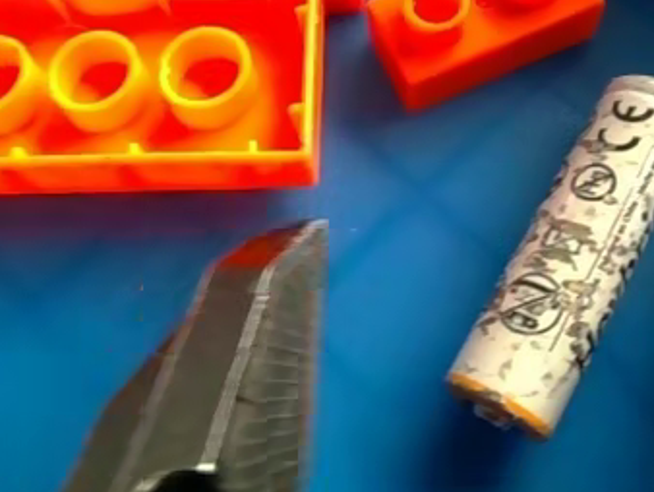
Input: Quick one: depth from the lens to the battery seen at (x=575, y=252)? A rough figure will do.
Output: 0.09 metres
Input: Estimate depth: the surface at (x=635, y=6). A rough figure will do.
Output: 0.12 metres
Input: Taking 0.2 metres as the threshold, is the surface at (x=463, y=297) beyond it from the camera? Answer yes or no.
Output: no
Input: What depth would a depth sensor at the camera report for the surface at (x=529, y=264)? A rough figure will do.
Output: 0.09 metres
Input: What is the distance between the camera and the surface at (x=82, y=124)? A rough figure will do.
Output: 0.11 metres
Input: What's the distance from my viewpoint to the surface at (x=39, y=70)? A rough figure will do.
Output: 0.11 metres
